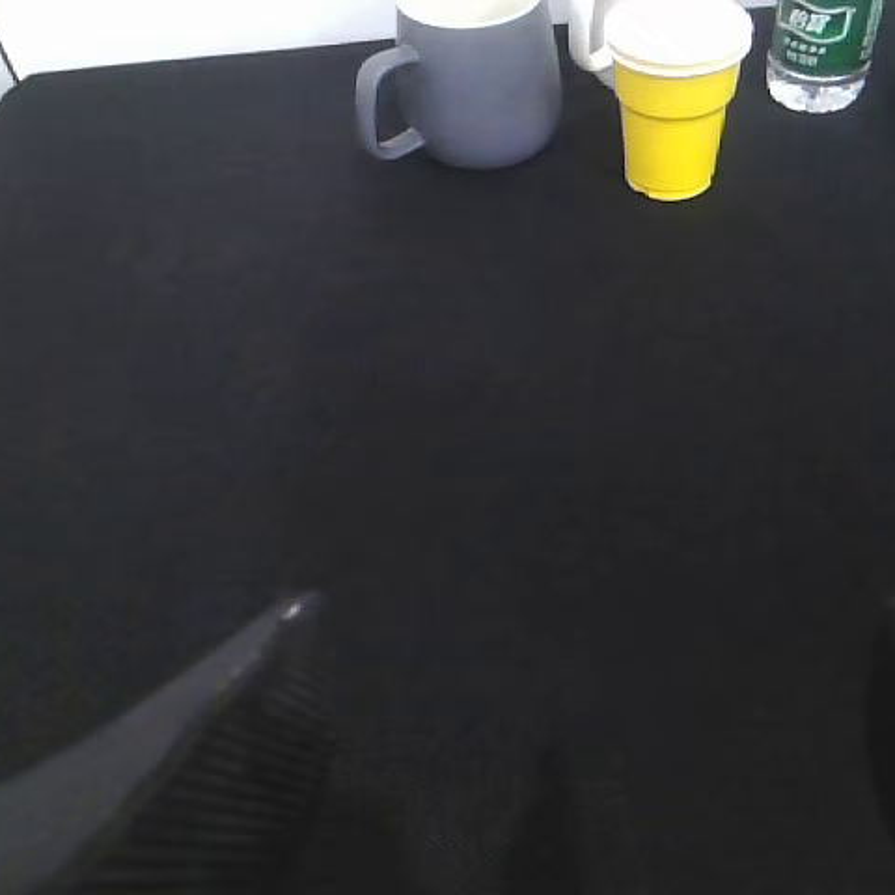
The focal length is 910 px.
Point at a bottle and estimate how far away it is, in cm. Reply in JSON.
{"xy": [821, 55], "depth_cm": 51.3}
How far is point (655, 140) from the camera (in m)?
0.457
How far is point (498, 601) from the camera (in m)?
0.319
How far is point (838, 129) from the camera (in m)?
0.523
